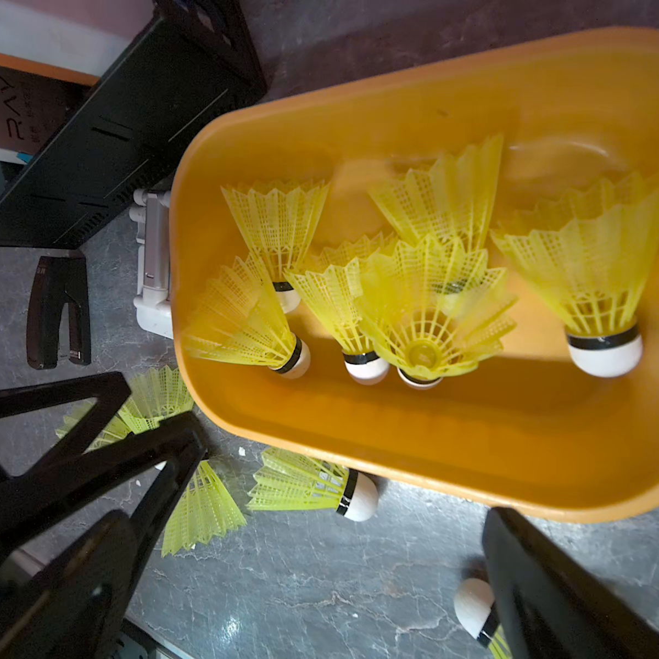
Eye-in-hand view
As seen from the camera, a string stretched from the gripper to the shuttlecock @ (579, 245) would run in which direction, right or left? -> Right.
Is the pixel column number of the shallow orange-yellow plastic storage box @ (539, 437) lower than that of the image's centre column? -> No.
